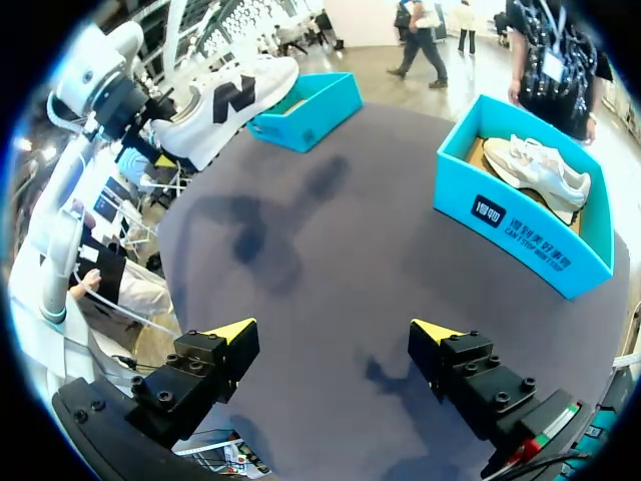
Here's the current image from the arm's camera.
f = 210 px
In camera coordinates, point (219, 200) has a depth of sixty-four centimetres.
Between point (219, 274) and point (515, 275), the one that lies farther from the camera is point (219, 274).
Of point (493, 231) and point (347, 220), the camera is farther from point (347, 220).
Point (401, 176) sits forty-four centimetres from the camera.
